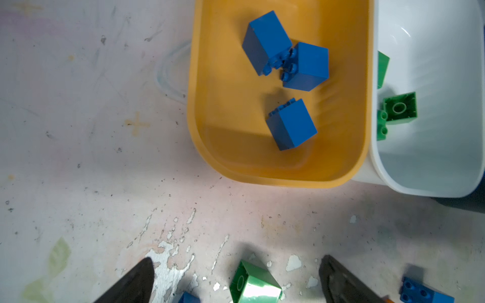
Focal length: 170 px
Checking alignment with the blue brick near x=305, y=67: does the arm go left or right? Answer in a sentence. To center on the blue brick near x=305, y=67, the arm must translate right.
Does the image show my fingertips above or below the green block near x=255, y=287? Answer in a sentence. The fingertips appear above the green block near x=255, y=287 in the image.
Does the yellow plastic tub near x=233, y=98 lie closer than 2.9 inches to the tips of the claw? No
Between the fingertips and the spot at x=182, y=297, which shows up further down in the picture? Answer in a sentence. In the picture, the spot at x=182, y=297 appears further down.
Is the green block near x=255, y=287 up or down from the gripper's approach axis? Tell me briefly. Move the gripper down.
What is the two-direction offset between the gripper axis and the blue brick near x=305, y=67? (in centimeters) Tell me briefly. Move the gripper 7.7 centimeters right and 9.3 centimeters up.
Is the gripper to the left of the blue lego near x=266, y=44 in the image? Yes
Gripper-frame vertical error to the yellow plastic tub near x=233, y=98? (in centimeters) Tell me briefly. You'd move 6.4 centimeters up.
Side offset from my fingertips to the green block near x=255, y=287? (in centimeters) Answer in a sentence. The lateral offset of the green block near x=255, y=287 from the gripper fingertips is 1.9 centimeters right.
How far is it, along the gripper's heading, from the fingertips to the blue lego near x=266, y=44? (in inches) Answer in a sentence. The forward distance from the fingertips along the gripper's pointing direction to the blue lego near x=266, y=44 is 5.6 inches.
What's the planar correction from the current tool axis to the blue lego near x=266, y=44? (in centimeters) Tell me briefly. The gripper should go 3.3 centimeters right and 11.2 centimeters up.
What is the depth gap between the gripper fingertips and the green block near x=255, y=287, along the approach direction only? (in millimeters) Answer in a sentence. To be level with the green block near x=255, y=287, the gripper must still advance 35 millimeters.
